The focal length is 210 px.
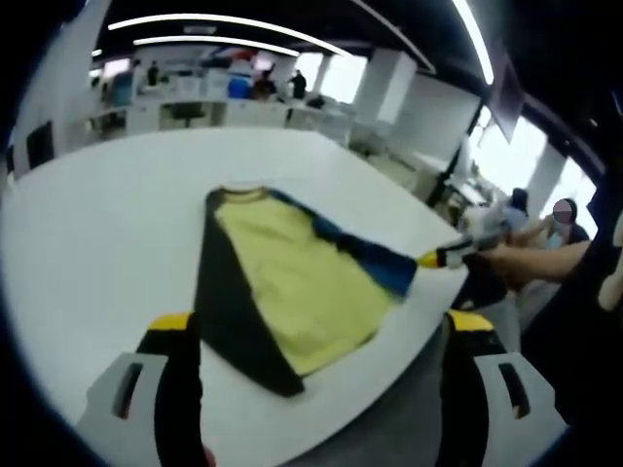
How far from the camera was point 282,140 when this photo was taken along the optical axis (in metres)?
0.95

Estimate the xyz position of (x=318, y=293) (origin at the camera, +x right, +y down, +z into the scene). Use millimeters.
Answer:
(-1, 111, 340)

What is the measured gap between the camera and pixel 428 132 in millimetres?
4161

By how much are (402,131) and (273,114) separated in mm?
3847

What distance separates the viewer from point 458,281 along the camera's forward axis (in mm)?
483

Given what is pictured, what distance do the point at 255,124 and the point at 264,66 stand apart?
3.07 m

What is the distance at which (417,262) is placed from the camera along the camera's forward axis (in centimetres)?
38.7

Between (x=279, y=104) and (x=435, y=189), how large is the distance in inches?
81.54

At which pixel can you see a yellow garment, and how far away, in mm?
(301, 283), 344 mm

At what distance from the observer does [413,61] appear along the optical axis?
122.99 inches

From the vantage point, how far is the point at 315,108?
2766mm

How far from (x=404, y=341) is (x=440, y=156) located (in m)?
5.05

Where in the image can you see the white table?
(96, 215)

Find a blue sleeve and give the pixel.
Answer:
(379, 257)

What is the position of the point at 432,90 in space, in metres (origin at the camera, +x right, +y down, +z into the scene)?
(2.796, -3.377, 3.713)

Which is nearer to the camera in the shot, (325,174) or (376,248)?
(376,248)

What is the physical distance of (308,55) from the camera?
5584mm

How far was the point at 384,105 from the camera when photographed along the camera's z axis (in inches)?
143.88

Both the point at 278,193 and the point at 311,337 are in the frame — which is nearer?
the point at 311,337

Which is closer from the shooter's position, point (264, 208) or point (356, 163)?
point (264, 208)
